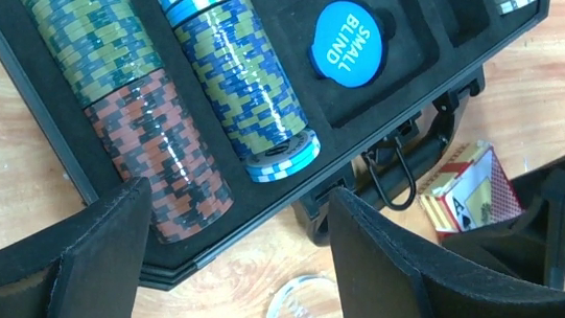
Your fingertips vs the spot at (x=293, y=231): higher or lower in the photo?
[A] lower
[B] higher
[B] higher
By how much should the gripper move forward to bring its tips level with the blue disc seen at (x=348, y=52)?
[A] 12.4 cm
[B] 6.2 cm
[A] 12.4 cm
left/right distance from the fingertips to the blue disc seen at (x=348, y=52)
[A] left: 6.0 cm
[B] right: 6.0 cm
[B] right: 6.0 cm
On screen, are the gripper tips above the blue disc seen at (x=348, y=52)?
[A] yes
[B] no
[B] no
